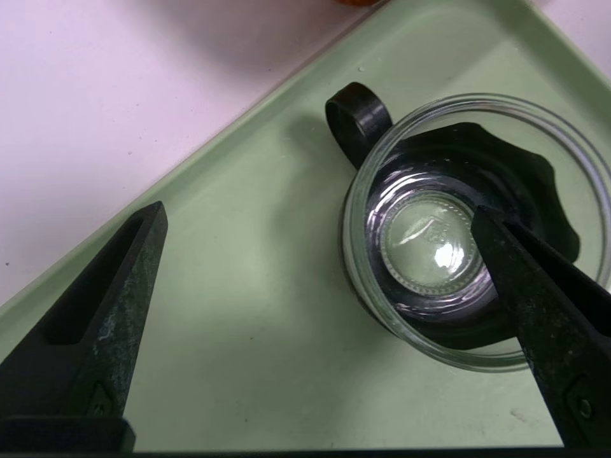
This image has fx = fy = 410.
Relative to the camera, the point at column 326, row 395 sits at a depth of 6.1 in.
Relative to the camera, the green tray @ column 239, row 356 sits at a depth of 6.1 in.
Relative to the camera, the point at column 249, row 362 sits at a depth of 6.1 in.
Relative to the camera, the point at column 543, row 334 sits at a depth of 3.6 in.
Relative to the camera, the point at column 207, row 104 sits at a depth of 6.8 in.
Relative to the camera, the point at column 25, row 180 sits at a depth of 6.6 in.
